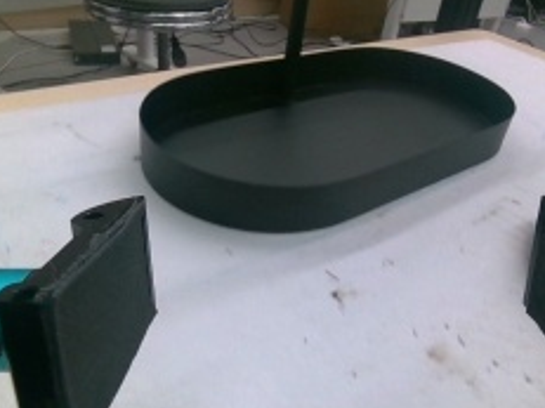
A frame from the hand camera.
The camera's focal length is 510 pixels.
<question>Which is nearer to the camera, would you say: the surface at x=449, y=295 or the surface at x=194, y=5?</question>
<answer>surface at x=449, y=295</answer>
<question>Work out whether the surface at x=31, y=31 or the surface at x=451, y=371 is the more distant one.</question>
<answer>surface at x=31, y=31</answer>
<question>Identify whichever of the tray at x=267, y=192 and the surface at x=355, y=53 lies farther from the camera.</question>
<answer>surface at x=355, y=53</answer>
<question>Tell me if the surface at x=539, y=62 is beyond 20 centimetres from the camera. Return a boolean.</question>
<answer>true</answer>
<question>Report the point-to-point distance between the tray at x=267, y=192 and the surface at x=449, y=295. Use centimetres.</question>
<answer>10.3</answer>
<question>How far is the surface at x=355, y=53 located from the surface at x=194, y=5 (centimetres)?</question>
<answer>71.4</answer>
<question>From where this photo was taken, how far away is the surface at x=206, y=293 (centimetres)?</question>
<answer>23.2</answer>
